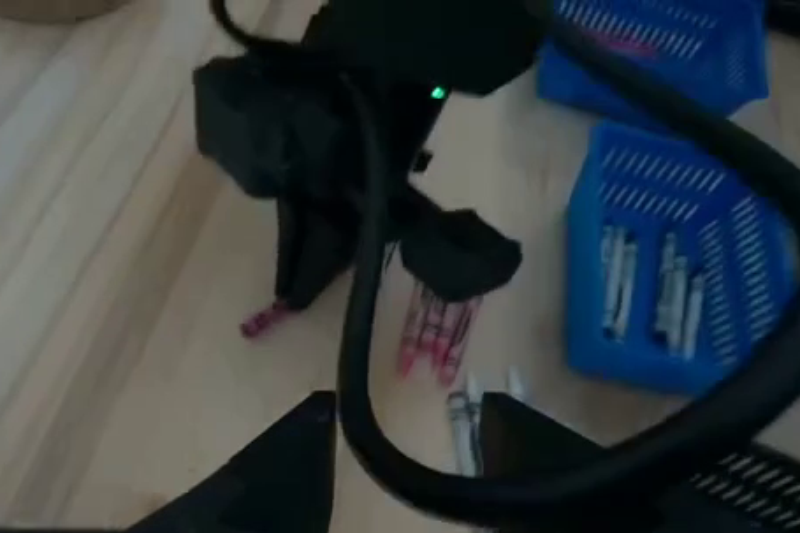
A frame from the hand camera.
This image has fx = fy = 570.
> how far forward must the claw go to be level with the blue tray at (656,187)
(Unit: meters) Format: JSON
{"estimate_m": 0.276}
> hmm, the blue tray at (656,187)... left of my hand or right? Format: JSON
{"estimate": "right"}
